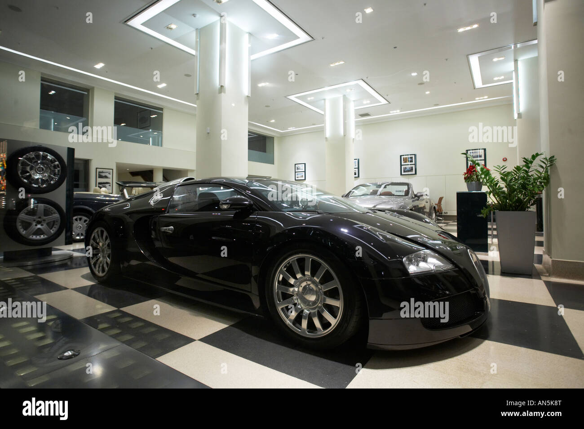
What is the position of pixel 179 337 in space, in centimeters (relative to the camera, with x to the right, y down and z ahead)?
(-61, 67, 164)

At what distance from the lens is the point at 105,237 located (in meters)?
2.66

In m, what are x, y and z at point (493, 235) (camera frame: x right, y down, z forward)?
(4.46, 0.46, 6.67)

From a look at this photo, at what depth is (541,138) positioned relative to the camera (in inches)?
147

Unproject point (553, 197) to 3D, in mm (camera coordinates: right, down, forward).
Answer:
(2658, -171, 3070)

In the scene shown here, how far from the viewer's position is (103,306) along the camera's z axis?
215 centimetres

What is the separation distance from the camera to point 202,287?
191 centimetres

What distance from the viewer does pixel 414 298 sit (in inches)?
51.1

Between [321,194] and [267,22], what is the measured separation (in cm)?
538

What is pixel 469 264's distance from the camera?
5.06ft

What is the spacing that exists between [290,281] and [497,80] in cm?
1096

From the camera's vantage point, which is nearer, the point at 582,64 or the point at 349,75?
the point at 582,64

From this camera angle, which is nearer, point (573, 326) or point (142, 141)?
point (573, 326)

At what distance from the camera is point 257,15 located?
228 inches

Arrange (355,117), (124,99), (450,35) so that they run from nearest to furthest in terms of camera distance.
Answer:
(450,35) < (124,99) < (355,117)

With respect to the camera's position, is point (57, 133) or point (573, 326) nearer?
point (573, 326)

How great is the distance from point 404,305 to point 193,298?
139 centimetres

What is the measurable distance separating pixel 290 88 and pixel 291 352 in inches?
376

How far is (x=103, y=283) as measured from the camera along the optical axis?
2729 mm

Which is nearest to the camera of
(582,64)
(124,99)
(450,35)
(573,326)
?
(573,326)

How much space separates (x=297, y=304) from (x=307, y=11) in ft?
19.4

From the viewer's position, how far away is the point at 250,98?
424 inches

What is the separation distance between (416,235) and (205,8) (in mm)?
6006
